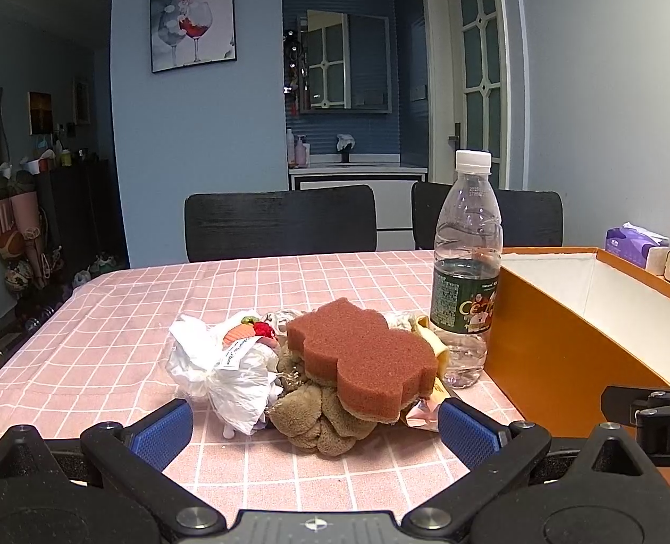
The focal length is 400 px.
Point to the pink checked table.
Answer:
[101, 336]

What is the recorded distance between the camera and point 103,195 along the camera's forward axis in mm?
3221

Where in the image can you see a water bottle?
(465, 272)

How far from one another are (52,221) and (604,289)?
324.6cm

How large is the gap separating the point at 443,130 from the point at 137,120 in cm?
165.2

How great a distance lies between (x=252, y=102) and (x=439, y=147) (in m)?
1.04

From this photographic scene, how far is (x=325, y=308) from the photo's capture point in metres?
0.35

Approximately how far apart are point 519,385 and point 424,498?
0.500 ft

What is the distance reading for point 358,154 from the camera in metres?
2.65

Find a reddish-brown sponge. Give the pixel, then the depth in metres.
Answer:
(361, 357), 0.290 metres

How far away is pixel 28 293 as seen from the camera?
7.410ft

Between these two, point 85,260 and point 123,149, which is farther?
point 85,260

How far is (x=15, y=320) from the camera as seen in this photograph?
2104mm

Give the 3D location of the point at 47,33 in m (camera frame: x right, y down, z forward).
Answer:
(-2.515, -2.253, 2.382)

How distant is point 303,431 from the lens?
0.936 ft

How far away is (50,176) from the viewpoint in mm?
2388

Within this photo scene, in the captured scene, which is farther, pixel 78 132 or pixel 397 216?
pixel 78 132

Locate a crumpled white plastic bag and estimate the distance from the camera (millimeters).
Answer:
(223, 373), 291 millimeters

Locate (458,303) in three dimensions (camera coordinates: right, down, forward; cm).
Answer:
(11.1, 2.7, 34.7)

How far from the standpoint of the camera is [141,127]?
183.1 cm

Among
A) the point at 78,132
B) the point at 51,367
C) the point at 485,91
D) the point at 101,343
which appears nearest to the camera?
the point at 51,367
